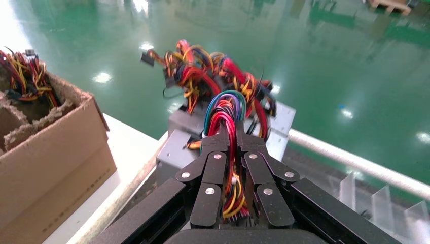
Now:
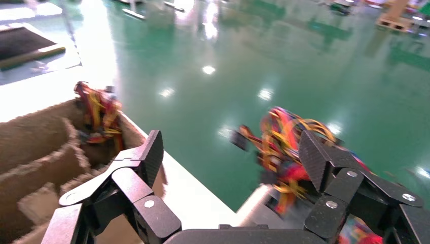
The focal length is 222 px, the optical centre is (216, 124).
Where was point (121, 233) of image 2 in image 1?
[72, 174]
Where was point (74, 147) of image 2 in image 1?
[6, 105]
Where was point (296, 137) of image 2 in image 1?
[194, 57]
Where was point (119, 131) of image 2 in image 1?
[50, 88]
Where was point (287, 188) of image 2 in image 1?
[189, 91]
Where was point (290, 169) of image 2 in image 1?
[184, 71]
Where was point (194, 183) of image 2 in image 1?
[138, 134]
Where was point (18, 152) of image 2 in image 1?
out of view
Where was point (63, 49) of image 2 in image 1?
out of view
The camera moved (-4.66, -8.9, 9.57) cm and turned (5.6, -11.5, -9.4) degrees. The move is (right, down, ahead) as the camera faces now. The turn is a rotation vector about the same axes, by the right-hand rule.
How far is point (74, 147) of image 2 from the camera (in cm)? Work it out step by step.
Match in image 1: (6, 105)
Lens distortion: small
Without the rotation = (6, 105) rotated by (-5.6, 11.5, 9.4) degrees = (82, 102)
Shift in y = 102 - 147 = -45 px
Pixels from centre = 102 - 124 = -22 px
Depth = (focal length * move down - pixels from centre * move ahead) / shift = (222 * (-8.9) - (-22) * 9.57) / (-45) = (-1975.8 - (-210.54)) / (-45) = -1765.26 / (-45) = 39.2 cm
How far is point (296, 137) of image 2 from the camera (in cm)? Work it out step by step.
Match in image 1: (194, 57)
Lens distortion: small
Without the rotation = (194, 57) rotated by (-5.6, 11.5, 9.4) degrees = (248, 81)
Shift in y = 81 - 137 = -56 px
Pixels from centre = 81 - 124 = -43 px
Depth = (focal length * move down - pixels from centre * move ahead) / shift = (222 * (-8.9) - (-43) * 9.57) / (-56) = (-1975.8 - (-411.51)) / (-56) = -1564.29 / (-56) = 27.9 cm
